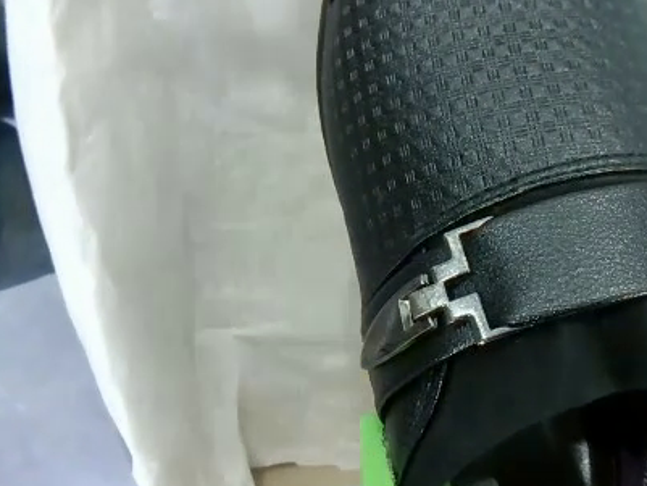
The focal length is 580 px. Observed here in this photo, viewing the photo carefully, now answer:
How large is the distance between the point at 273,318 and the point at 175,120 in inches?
4.03

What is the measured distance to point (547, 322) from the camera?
0.290 ft

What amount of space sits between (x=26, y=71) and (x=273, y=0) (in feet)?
0.442

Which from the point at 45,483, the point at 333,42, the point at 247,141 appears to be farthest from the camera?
the point at 45,483

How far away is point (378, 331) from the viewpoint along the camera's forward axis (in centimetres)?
11.0

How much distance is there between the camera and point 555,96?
0.097m

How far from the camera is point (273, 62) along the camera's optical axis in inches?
10.26

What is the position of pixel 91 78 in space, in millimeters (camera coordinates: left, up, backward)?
(76, 54, -174)

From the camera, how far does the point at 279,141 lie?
26.5 cm

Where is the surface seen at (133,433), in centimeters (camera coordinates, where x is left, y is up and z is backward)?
(6.4, -6.1, -17.8)

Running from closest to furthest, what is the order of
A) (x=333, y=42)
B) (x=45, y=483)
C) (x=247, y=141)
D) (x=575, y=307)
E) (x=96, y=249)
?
(x=575, y=307) → (x=333, y=42) → (x=96, y=249) → (x=247, y=141) → (x=45, y=483)

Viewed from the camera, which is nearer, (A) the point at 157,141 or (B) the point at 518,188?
(B) the point at 518,188

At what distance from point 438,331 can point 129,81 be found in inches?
5.90

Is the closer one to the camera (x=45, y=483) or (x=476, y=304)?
(x=476, y=304)

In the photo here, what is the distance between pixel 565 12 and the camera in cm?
10.1

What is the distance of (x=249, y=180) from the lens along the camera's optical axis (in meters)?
0.265

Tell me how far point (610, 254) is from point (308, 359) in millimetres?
210

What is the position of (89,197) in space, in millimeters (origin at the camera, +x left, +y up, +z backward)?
(72, 15, -170)

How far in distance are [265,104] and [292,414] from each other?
15.4 cm

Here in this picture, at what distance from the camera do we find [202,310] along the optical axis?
26.1 cm

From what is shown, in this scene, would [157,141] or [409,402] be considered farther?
[157,141]

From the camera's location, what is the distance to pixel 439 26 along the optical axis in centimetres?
10.6

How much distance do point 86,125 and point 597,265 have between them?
0.152 metres
